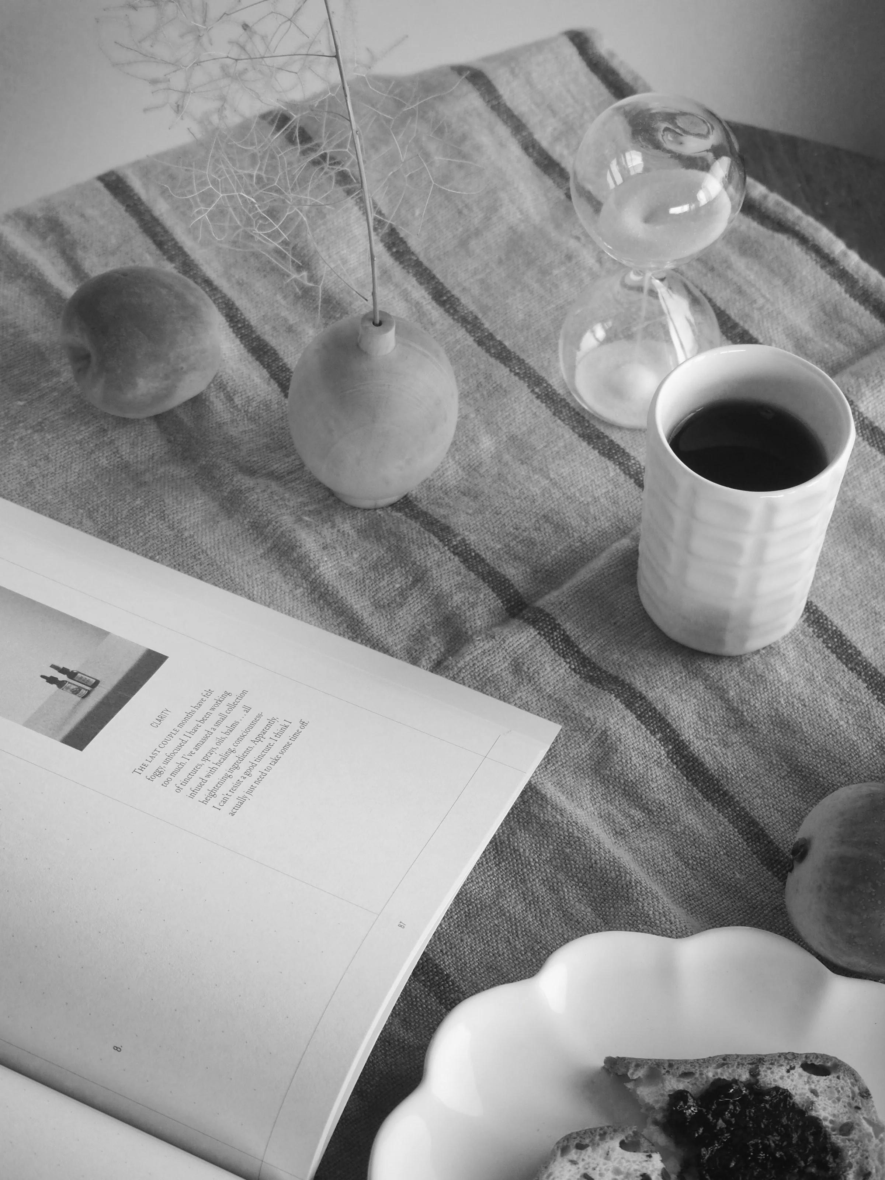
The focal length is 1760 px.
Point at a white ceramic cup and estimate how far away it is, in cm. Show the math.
Location: (733, 529)
Edges: (709, 649), (766, 347)
Apparent span = sqrt((766 - 709)^2 + (649 - 347)^2) = 307 px
Real span: about 11.5 cm
Distance from the camera = focal length * real span / apparent span = 1760 * 11.5 / 307 = 65.9 cm
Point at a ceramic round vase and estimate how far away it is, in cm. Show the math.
Location: (372, 408)
Edges: (365, 507), (381, 312)
Apparent span = sqrt((381 - 365)^2 + (507 - 312)^2) = 196 px
Real span: about 7.9 cm
Distance from the camera = focal length * real span / apparent span = 1760 * 7.9 / 196 = 70.9 cm
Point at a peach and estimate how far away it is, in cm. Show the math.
Location: (141, 340)
Edges: (62, 333), (219, 347)
Apparent span = sqrt((219 - 62)^2 + (347 - 333)^2) = 158 px
Real span: about 6.9 cm
Distance from the camera = focal length * real span / apparent span = 1760 * 6.9 / 158 = 76.9 cm
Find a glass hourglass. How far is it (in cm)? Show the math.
Location: (649, 231)
Edges: (614, 423), (675, 97)
Apparent span = sqrt((675 - 614)^2 + (423 - 97)^2) = 332 px
Real span: about 13.8 cm
Distance from the camera = focal length * real span / apparent span = 1760 * 13.8 / 332 = 73.2 cm
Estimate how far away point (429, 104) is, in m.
0.911
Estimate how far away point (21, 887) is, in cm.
61.8
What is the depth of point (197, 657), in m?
0.682
